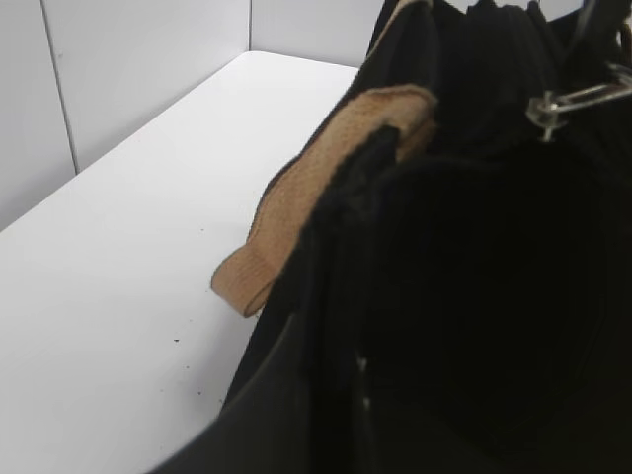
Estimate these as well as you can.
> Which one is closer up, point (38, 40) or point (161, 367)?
Point (161, 367)
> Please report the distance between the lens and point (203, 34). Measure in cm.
Approx. 56.8 centimetres
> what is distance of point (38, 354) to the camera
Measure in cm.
Approx. 24.7 centimetres
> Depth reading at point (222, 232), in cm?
Approx. 34.3 centimetres
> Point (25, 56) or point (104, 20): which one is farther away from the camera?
Point (104, 20)
